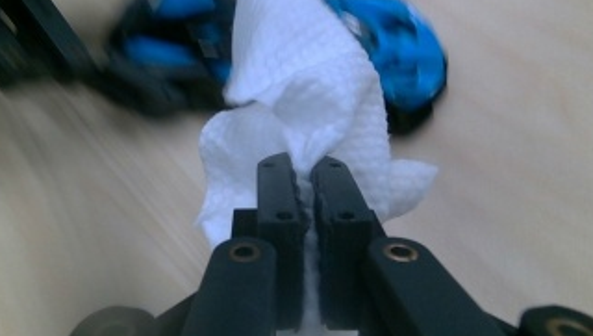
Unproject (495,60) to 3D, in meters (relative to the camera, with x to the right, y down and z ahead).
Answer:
(0.094, -0.051, 0.198)

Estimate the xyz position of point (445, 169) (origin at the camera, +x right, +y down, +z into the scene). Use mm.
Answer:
(60, 1, 168)

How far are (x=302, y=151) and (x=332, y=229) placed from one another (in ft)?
0.104

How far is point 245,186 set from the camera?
4.04 inches

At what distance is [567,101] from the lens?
0.183m

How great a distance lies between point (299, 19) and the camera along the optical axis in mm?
102

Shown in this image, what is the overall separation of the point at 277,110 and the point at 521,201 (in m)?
0.110

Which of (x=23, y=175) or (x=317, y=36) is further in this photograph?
(x=23, y=175)

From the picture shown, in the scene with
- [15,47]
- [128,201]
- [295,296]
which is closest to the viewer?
[295,296]

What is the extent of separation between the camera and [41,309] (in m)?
0.145

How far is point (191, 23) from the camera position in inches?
7.37

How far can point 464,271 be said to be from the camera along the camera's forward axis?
0.146 m

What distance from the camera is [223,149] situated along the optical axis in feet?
0.357

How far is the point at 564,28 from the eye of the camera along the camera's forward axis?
0.679 feet

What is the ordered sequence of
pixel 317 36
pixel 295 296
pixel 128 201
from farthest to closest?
1. pixel 128 201
2. pixel 317 36
3. pixel 295 296

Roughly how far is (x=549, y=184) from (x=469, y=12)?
0.345ft

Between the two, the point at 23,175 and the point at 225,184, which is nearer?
the point at 225,184

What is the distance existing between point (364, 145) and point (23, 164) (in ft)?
0.547

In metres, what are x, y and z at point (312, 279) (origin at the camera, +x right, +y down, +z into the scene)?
(0.003, 0.023, 0.082)

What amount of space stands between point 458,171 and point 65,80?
16.1 cm

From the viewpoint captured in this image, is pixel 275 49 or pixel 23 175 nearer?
pixel 275 49

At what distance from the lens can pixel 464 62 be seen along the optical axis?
199 mm

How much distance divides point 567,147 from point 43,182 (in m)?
0.226
